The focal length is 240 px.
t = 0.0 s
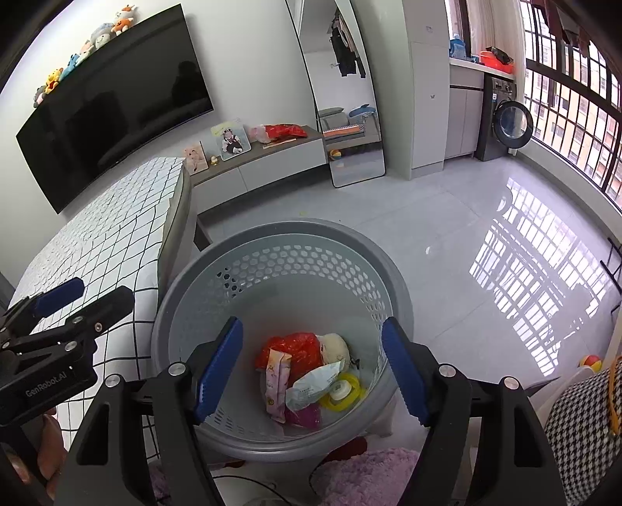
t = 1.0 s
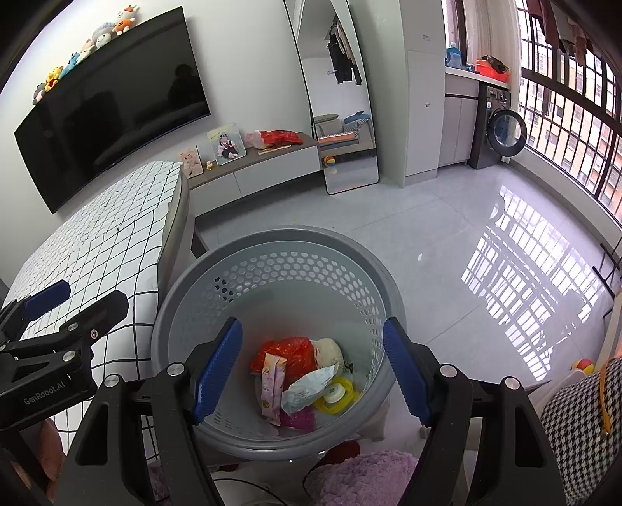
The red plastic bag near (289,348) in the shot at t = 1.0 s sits 39 centimeters from the camera.
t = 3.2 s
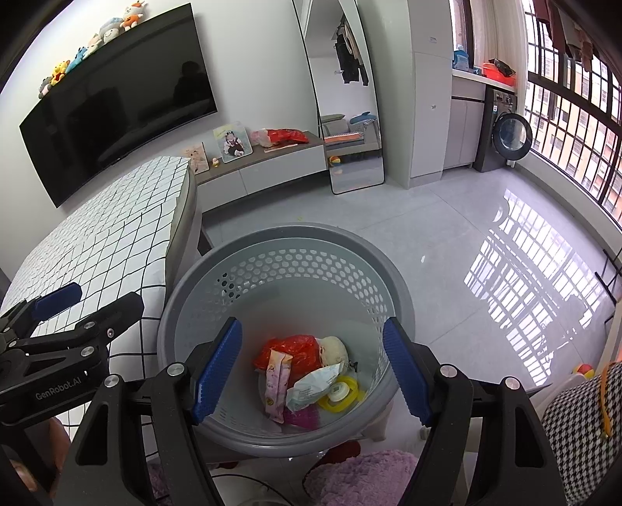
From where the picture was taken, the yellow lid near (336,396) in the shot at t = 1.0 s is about 35 centimeters away.
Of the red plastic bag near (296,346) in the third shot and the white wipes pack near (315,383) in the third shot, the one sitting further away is the red plastic bag.
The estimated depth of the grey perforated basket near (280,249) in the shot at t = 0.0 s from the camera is 31 centimeters.
